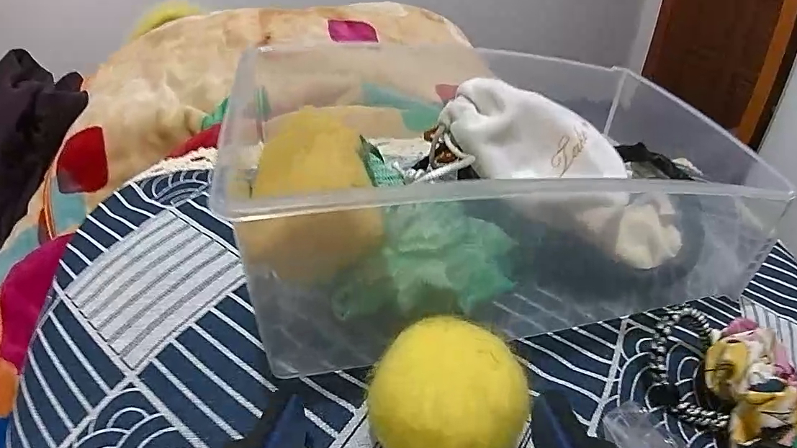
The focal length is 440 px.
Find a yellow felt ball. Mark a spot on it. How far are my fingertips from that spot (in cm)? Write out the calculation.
Where the fingertips would meet: at (419, 401), depth ~ 13.1 cm
Yellow felt ball: at (448, 397), depth ~ 11.0 cm
Forward = object depth - fingertip depth = 11.0 - 13.1 = -2.1 cm
Right of the fingertips ~ 0.8 cm
Down from the fingertips ~ -0.6 cm
Total distance = sqrt(forward**2 + right**2 + down**2) = sqrt((-2.1)**2 + 0.8**2 + (-0.6)**2) = 2.3 cm
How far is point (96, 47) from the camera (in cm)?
94.9
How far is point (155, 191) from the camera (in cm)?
22.0
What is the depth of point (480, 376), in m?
0.12
